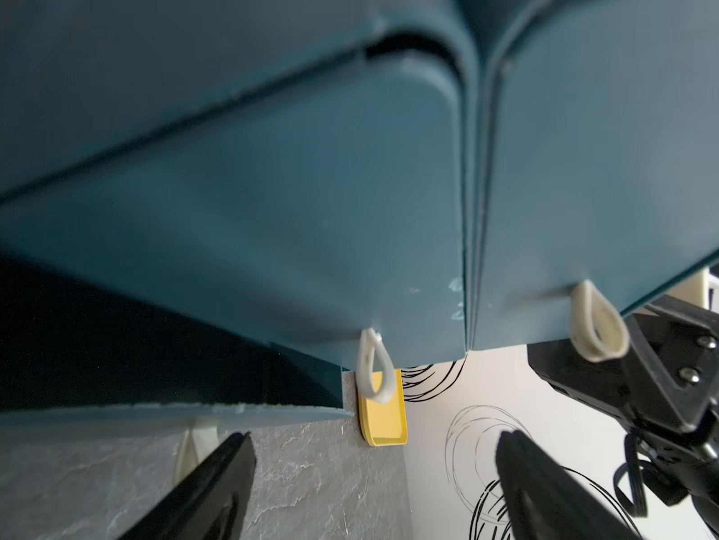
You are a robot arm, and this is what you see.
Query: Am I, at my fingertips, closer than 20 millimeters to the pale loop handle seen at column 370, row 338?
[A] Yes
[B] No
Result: [B] No
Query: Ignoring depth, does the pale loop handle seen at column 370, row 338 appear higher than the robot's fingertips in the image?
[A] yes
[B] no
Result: [A] yes
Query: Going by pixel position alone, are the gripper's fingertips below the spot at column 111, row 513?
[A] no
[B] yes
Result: [A] no
